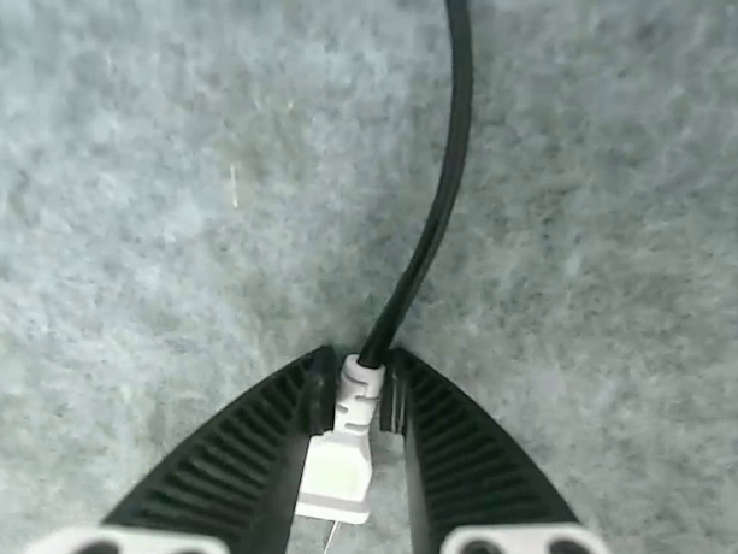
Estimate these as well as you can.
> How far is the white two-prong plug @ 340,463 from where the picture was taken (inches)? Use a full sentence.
The white two-prong plug @ 340,463 lies at roughly 4.8 inches from the camera.
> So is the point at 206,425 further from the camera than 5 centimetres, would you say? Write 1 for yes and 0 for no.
1
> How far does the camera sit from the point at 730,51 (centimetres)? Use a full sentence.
Relative to the camera, the point at 730,51 sits at a depth of 8.8 centimetres.
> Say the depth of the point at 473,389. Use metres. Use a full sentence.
From the viewpoint of this photo, the point at 473,389 is 0.121 metres away.
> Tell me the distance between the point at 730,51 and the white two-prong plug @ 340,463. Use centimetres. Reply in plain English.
Straight-line distance, the point at 730,51 to the white two-prong plug @ 340,463: 10.7 centimetres.
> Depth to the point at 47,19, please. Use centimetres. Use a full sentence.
Seen from the camera, the point at 47,19 lies at a depth of 8.8 centimetres.
